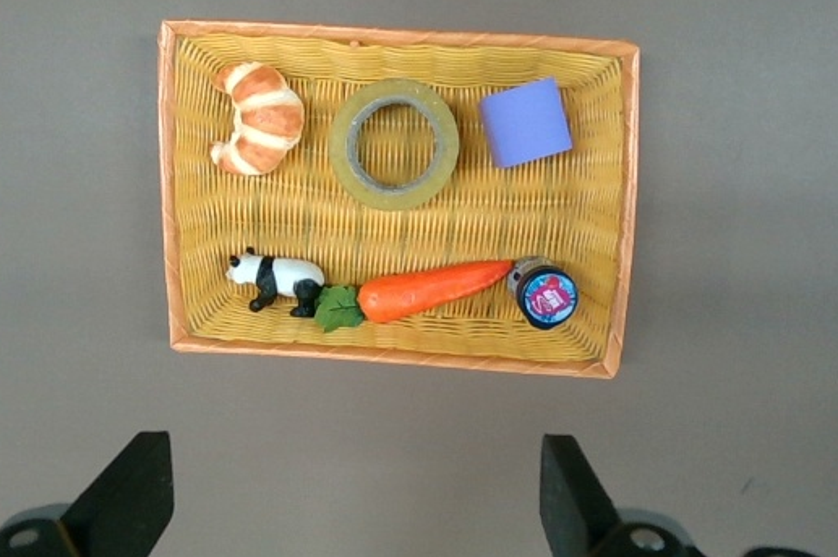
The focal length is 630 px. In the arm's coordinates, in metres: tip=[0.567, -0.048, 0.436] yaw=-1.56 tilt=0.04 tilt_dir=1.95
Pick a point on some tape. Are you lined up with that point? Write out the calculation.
Tape: at (396, 91)
Spot straight below the gripper: (403, 253)
Error right in the picture ≈ -0.002 m
Error up in the picture ≈ 0.145 m
Picture right, in the arm's axes = (cos(yaw), sin(yaw)) = (cos(-1.56), sin(-1.56)) = (0.011, -1.000)
Picture up, in the arm's axes = (-sin(yaw), cos(yaw)) = (1.000, 0.011)
Move = error right × picture right + error up × picture up = -0.002 × (0.011, -1.000) + 0.145 × (1.000, 0.011) = (0.145, 0.004) m
Target = tip + move = (0.567, -0.048) + (0.145, 0.004) = (0.712, -0.044) m
Length of the move = √(0.145² + 0.004²) = 0.145 m
Lined up (within 0.02 m)? 0.145 ≥ 0.02, so no
